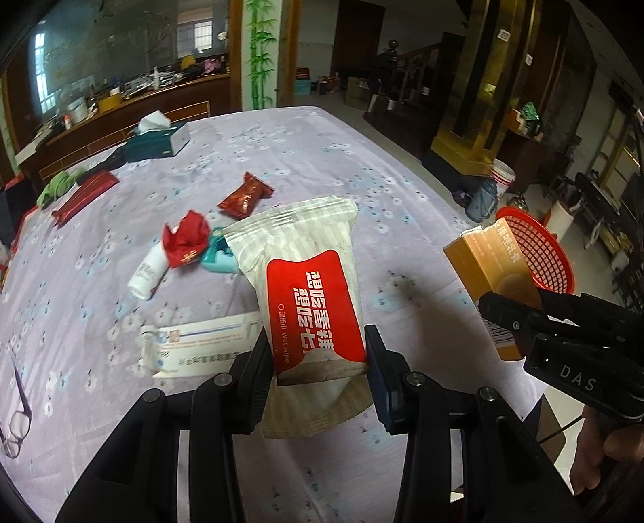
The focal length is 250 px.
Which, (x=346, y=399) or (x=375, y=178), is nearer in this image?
(x=346, y=399)

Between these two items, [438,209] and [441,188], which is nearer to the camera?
[438,209]

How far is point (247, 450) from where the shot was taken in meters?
0.147

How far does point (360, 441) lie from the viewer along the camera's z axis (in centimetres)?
15.9

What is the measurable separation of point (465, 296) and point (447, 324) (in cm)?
5.2

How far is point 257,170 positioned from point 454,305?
0.366 metres

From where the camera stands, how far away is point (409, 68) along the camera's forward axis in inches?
90.70

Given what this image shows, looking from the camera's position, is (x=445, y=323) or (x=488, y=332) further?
(x=445, y=323)

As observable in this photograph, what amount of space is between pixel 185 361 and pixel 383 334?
183 millimetres

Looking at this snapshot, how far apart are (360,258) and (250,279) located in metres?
0.186

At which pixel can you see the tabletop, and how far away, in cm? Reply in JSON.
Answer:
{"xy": [281, 167], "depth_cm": 40.9}

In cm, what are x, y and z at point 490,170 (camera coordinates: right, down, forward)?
(159.5, -86.7, 184.1)

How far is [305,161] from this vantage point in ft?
1.418

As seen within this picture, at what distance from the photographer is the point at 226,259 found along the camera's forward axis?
24.6 cm

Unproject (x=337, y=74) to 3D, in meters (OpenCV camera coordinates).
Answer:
(0.299, -3.568, 3.771)

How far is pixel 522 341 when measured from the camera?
11.0 centimetres

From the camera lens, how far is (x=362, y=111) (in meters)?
3.135

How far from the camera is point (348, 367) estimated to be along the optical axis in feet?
0.321

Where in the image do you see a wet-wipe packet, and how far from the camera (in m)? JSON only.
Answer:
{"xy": [309, 289], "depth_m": 0.114}
